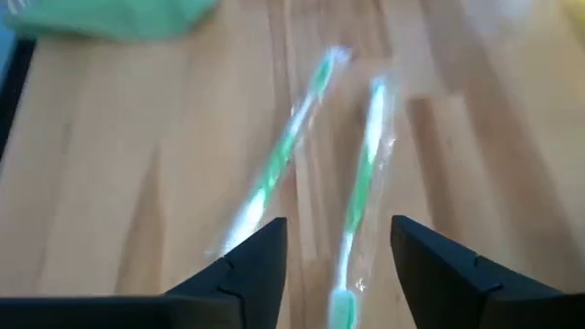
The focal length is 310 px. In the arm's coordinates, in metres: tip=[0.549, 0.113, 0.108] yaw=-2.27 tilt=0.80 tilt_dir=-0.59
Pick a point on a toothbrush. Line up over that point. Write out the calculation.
Toothbrush: pixel (335, 58)
Going straight down, the gripper lands at: (349, 267)
Gap right in the image ≈ -0.005 m
Gap up in the image ≈ 0.166 m
Image right, in the arm's axes = (cos(yaw), sin(yaw)) = (cos(-2.27), sin(-2.27)) = (-0.644, -0.765)
Image up, in the arm's axes = (-sin(yaw), cos(yaw)) = (0.765, -0.644)
Move = gap right * image right + gap up * image up = -0.005 * (-0.644, -0.765) + 0.166 * (0.765, -0.644) = (0.130, -0.103) m
Target = tip + move = (0.549, 0.113) + (0.130, -0.103) = (0.679, 0.010) m
Length of the move = sqrt(0.130^2 + (-0.103)^2) = 0.166 m
Lined up before moving (within 0.02 m)? 0.166 >= 0.02, so no
